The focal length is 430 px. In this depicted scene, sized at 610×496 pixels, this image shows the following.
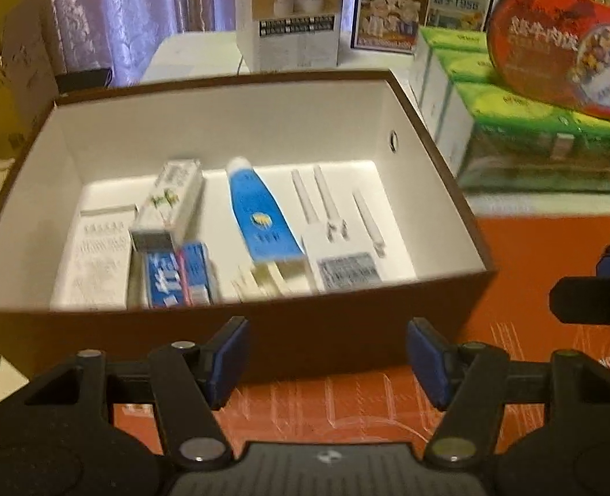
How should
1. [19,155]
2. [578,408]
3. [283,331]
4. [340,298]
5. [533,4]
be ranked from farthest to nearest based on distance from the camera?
[533,4], [19,155], [283,331], [340,298], [578,408]

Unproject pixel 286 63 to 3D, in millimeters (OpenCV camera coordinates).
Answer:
(-29, -271, 592)

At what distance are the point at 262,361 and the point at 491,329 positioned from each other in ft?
0.66

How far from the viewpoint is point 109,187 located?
1.452 feet

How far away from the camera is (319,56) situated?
0.60 m

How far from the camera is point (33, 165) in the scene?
32.5 centimetres

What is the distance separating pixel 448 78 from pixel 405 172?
0.15m

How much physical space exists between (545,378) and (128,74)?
185.8 centimetres

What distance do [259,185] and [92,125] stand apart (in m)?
0.18

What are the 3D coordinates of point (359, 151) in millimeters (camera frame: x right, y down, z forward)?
(60, -106, 465)

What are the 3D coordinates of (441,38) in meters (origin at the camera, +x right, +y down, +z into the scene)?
(0.180, -0.276, 0.501)

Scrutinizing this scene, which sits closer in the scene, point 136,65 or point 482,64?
point 482,64

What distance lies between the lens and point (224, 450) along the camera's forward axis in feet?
0.20

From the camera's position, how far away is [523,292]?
1.212 feet

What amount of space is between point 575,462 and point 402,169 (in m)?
0.36

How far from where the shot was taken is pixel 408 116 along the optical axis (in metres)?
0.36

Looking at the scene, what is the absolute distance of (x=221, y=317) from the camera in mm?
227

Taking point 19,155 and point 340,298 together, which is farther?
point 19,155

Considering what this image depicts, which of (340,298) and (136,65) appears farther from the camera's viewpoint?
(136,65)

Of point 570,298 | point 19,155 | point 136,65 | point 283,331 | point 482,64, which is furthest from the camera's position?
point 136,65

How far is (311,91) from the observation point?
39.7 centimetres

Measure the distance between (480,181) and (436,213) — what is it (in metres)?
0.15

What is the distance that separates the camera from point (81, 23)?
4.543 feet
